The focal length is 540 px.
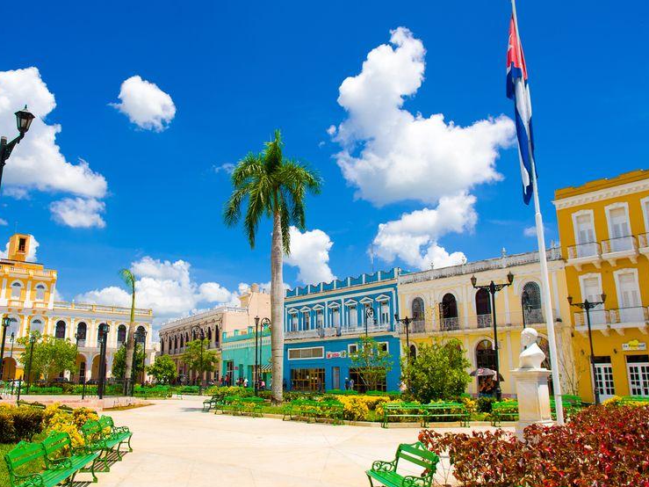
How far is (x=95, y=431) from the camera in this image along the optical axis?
936cm

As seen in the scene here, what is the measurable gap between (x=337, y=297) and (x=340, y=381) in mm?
6138

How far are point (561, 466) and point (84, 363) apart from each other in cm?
5856

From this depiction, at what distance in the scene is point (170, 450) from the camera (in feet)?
38.5

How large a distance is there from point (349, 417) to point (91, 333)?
4622cm

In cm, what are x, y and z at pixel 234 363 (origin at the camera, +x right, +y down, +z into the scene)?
(-880, 1159, 5170)

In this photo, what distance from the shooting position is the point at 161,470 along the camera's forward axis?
361 inches

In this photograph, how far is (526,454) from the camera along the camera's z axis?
6108 mm

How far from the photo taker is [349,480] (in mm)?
8727

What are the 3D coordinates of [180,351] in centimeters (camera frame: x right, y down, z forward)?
(-1823, 1359, 6706)

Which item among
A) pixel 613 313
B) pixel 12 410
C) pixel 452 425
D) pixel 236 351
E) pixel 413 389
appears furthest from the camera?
pixel 236 351

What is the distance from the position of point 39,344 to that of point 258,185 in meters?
28.4

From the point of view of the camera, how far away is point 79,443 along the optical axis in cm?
908

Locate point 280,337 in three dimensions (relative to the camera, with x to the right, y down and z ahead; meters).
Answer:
(-1.90, 4.03, 22.93)

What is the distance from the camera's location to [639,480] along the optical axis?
4.56 metres

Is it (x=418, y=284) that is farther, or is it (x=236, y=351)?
(x=236, y=351)

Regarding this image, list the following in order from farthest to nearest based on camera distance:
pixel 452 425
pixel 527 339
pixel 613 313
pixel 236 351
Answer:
pixel 236 351, pixel 613 313, pixel 452 425, pixel 527 339

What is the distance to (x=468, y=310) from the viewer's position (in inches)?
1322

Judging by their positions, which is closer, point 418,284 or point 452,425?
point 452,425

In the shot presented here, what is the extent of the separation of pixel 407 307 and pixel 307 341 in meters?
9.66

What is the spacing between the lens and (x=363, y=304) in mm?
39329

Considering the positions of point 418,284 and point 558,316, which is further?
point 418,284

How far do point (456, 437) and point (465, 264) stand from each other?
28.0m
